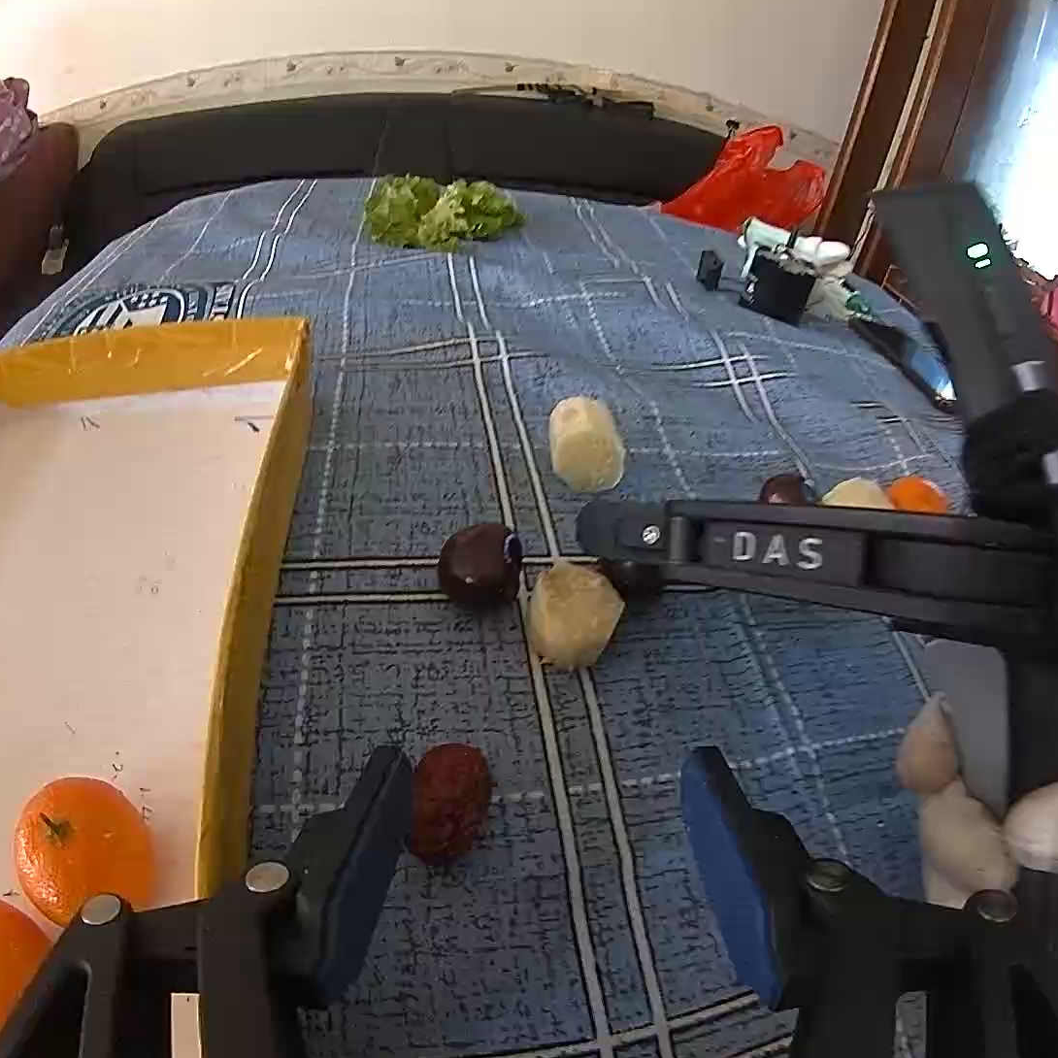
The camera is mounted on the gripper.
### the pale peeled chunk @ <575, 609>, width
2.7 centimeters

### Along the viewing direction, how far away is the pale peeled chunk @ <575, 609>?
18.0 centimeters

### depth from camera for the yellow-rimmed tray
15.6 centimeters

